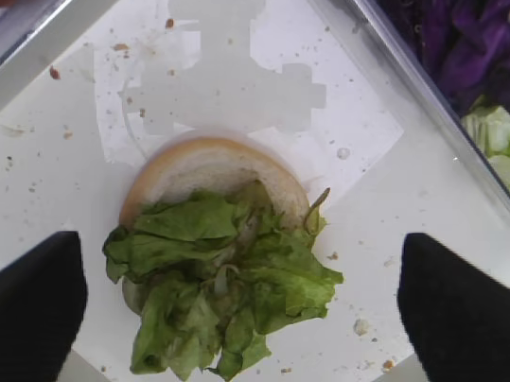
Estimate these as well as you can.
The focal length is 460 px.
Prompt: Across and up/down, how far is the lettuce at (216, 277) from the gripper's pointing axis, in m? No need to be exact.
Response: To line the gripper up with the lettuce at (216, 277) in its own frame, it should move 0.01 m to the left and 0.05 m down.

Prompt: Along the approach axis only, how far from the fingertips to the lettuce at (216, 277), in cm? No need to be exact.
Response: The along-axis distance from the fingertips to the lettuce at (216, 277) works out to 6 cm.

